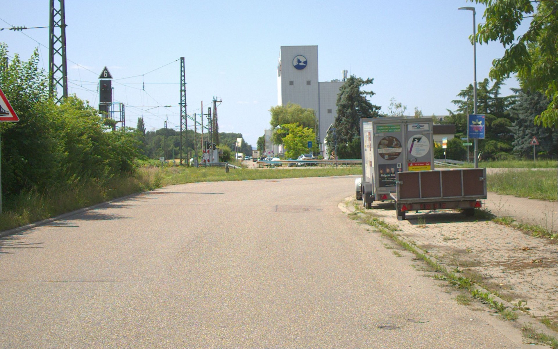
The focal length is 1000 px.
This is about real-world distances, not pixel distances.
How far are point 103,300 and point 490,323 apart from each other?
3.87 meters

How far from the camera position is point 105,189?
29557mm

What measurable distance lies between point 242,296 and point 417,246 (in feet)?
19.7

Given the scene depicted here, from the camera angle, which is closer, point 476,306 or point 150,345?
point 150,345

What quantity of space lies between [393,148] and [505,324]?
17.6 m

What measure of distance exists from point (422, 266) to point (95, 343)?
6550 mm

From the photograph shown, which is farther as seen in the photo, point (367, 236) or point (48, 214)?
point (48, 214)

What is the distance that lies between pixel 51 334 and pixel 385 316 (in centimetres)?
309

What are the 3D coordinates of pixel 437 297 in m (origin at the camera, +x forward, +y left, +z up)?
(10.62, -1.71, -1.34)

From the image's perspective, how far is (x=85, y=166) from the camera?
30323 millimetres

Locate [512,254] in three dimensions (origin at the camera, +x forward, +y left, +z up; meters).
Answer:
(14.50, -3.42, -1.21)

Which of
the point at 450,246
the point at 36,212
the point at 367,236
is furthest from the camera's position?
the point at 36,212

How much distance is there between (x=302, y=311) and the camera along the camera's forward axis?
960 centimetres

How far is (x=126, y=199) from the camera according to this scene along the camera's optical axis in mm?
31375

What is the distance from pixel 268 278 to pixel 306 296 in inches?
55.9

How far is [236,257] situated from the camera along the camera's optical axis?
14434 millimetres

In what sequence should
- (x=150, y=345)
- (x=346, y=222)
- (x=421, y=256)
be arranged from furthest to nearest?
(x=346, y=222), (x=421, y=256), (x=150, y=345)

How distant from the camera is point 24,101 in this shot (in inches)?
945

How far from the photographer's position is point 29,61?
24.2 metres

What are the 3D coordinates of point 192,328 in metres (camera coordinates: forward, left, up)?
(8.55, 0.73, -1.35)

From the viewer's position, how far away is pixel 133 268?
42.3 ft

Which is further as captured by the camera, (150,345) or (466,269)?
(466,269)

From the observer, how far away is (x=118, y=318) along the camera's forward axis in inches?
360
